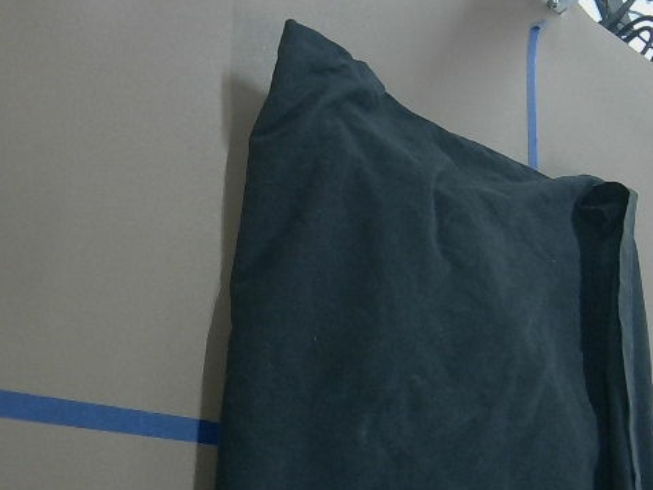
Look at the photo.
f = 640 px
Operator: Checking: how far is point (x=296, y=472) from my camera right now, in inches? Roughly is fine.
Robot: 12 in
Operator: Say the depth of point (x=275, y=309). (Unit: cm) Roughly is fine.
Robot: 31 cm
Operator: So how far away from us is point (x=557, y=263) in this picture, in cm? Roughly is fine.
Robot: 45 cm
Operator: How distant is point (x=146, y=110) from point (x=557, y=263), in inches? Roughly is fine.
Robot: 12 in
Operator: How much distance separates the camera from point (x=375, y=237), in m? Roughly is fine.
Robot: 0.35 m
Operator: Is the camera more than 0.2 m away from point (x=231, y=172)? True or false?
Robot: true
